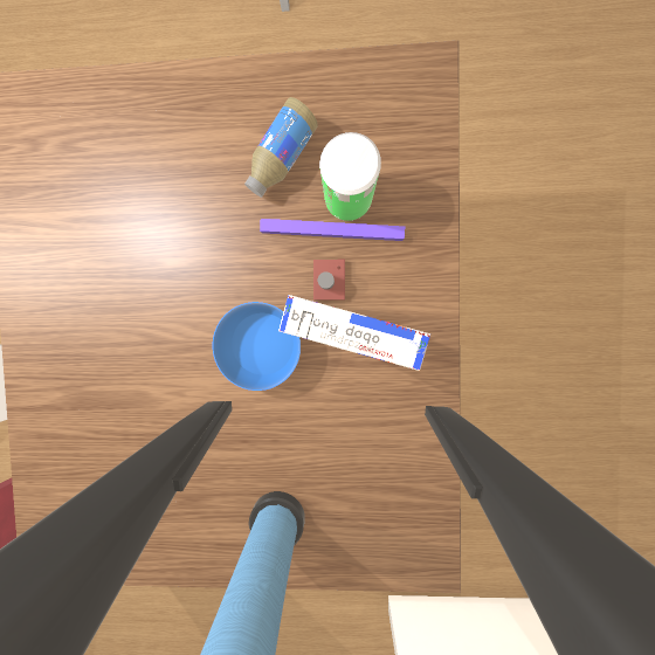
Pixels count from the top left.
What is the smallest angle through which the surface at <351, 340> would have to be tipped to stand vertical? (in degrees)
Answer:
90 deg
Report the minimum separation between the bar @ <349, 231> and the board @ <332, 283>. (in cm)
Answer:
3.5 centimeters
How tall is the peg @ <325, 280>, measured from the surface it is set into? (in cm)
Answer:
2.4 centimeters
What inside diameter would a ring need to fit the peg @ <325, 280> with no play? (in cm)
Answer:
2.4 centimeters
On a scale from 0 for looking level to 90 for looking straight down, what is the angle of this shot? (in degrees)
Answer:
86 deg
